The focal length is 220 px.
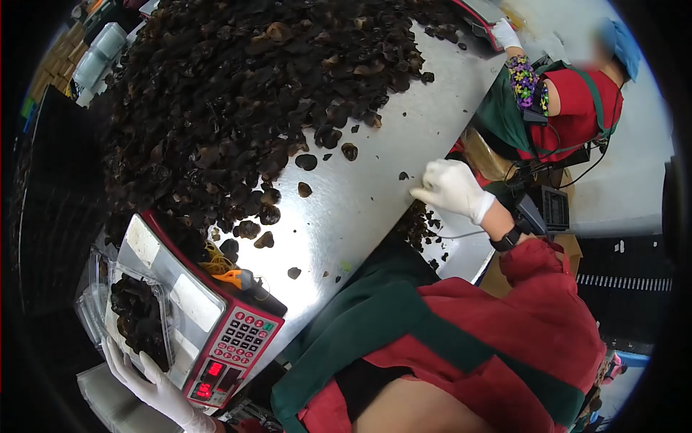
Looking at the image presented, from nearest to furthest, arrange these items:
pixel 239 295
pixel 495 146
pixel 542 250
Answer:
pixel 542 250
pixel 239 295
pixel 495 146

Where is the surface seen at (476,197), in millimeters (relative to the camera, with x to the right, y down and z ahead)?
(215, -23, 308)

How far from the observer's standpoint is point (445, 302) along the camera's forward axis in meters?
0.22

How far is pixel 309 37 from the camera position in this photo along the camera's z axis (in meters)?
0.30

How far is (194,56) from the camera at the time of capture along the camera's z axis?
25.1 cm

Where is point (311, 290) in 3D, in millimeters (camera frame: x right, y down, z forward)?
(-53, 137, 366)

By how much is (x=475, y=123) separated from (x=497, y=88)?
17.6 centimetres

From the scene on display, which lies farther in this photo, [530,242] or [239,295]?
[239,295]

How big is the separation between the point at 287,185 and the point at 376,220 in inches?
6.61

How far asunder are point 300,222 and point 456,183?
0.874 feet

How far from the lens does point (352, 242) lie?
384 mm

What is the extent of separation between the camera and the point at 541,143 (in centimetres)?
46.7

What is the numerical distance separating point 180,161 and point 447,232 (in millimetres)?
1368

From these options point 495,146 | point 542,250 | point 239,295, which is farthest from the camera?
point 495,146

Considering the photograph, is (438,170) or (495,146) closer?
(438,170)

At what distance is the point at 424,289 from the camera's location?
0.854 ft

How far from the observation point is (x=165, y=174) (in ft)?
1.04

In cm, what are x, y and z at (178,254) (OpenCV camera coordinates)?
(-25.4, 6.6, 26.9)

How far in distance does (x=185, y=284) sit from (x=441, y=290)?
0.35 meters

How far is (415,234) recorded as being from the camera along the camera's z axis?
4.029 ft

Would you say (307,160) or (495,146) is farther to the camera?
(495,146)

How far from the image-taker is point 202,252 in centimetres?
33.6

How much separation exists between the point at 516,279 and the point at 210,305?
441 millimetres
